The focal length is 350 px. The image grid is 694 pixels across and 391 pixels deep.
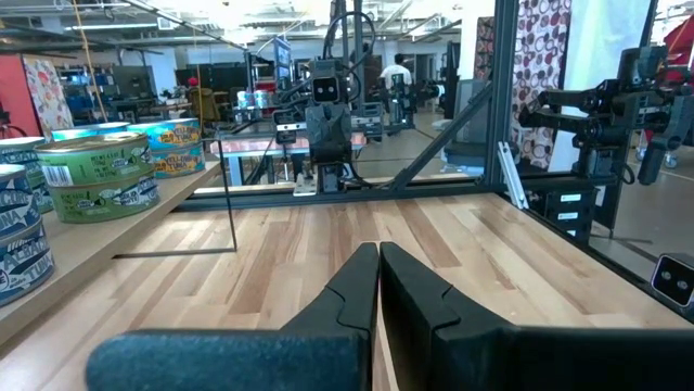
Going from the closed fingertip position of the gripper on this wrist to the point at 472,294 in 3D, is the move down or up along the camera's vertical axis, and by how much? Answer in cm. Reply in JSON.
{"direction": "down", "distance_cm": 9.6}

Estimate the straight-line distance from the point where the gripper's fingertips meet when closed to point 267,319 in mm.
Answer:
322

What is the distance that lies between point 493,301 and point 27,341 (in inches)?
20.24

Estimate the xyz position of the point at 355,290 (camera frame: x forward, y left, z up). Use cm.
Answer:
(7.2, -0.1, -1.9)

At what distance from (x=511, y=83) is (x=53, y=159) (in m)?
0.754

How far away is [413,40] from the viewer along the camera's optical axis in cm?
392.8

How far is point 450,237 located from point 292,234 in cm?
27.0

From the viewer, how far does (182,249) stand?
22.70 inches

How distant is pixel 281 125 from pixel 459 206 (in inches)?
15.00

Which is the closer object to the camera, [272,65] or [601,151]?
[601,151]

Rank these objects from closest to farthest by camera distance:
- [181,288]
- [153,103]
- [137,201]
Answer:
[137,201] → [181,288] → [153,103]

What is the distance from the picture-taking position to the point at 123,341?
0.114 ft

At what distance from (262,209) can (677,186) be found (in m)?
2.860

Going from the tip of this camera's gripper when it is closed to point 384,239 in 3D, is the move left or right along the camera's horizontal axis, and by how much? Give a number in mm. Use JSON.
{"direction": "right", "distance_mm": 48}

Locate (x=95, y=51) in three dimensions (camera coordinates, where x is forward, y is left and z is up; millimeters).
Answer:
(4081, 2974, 1727)

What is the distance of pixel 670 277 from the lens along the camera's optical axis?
0.374 metres

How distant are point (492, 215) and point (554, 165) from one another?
310.3cm

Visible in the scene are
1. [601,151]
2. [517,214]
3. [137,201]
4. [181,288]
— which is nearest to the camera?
[137,201]

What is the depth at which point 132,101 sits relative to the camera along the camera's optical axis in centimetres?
411.7

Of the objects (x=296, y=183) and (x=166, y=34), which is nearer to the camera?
(x=296, y=183)

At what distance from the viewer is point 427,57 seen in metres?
3.840

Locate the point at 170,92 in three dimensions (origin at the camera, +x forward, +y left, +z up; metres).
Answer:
(4.150, 2.121, 1.258)

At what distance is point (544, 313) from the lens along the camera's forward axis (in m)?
0.379

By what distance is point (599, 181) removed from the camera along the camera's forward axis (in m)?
0.793

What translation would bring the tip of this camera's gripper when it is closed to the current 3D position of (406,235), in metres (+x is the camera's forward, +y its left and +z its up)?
(0.482, -0.085, -0.042)

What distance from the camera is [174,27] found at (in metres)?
3.988

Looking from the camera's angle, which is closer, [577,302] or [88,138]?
[88,138]
